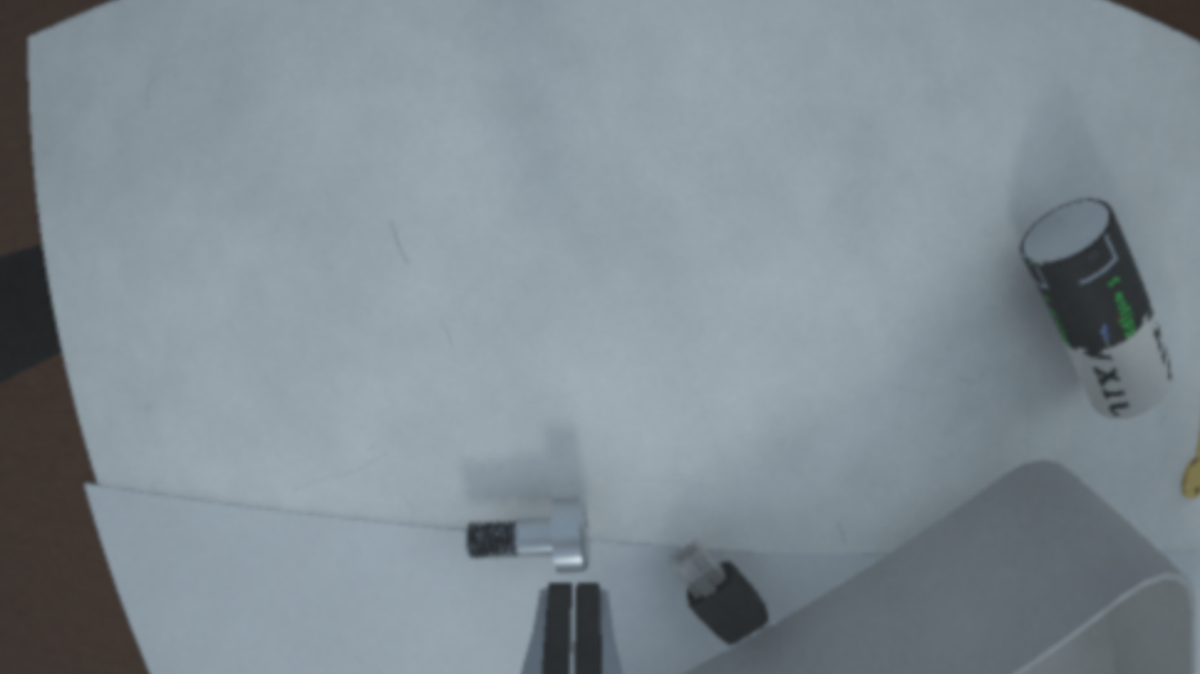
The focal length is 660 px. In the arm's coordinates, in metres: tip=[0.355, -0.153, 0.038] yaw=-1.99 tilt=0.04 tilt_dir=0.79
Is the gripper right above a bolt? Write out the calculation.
Bolt: at (536, 536)
Going straight down, the gripper lands at: (584, 462)
Gap right in the image ≈ -0.013 m
Gap up in the image ≈ -0.016 m
Image right, in the arm's axes = (cos(yaw), sin(yaw)) = (cos(-1.99), sin(-1.99)) = (-0.407, -0.913)
Image up, in the arm's axes = (-sin(yaw), cos(yaw)) = (0.913, -0.407)
Move = gap right · image right + gap up · image up = -0.013 · (-0.407, -0.913) + (-0.016) · (0.913, -0.407) = (-0.009, 0.018) m
Target = tip + move = (0.355, -0.153) + (-0.009, 0.018) = (0.346, -0.135) m
Length of the move = √((-0.009)² + 0.018²) = 0.02012 m
Lined up (within 0.02 m)? 0.02012 ≥ 0.02, so no
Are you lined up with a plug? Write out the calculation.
Plug: at (717, 593)
Going straight down, the gripper lands at: (584, 462)
Gap right in the image ≈ 0.044 m
Gap up in the image ≈ -0.036 m
Image right, in the arm's axes = (cos(yaw), sin(yaw)) = (cos(-1.99), sin(-1.99)) = (-0.407, -0.913)
Image up, in the arm's axes = (-sin(yaw), cos(yaw)) = (0.913, -0.407)
Move = gap right · image right + gap up · image up = 0.044 · (-0.407, -0.913) + (-0.036) · (0.913, -0.407) = (-0.051, -0.026) m
Target = tip + move = (0.355, -0.153) + (-0.051, -0.026) = (0.304, -0.179) m
Length of the move = √((-0.051)² + (-0.026)²) = 0.057 m
Lined up (within 0.02 m)? 0.057 ≥ 0.02, so no
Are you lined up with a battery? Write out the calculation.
Battery: at (1099, 306)
Going straight down, the gripper lands at: (584, 462)
Gap right in the image ≈ 0.144 m
Gap up in the image ≈ 0.066 m
Image right, in the arm's axes = (cos(yaw), sin(yaw)) = (cos(-1.99), sin(-1.99)) = (-0.407, -0.913)
Image up, in the arm's axes = (-sin(yaw), cos(yaw)) = (0.913, -0.407)
Move = gap right · image right + gap up · image up = 0.144 · (-0.407, -0.913) + 0.066 · (0.913, -0.407) = (0.002, -0.158) m
Target = tip + move = (0.355, -0.153) + (0.002, -0.158) = (0.357, -0.311) m
Length of the move = √(0.002² + (-0.158)²) = 0.158 m
Lined up (within 0.02 m)? 0.158 ≥ 0.02, so no
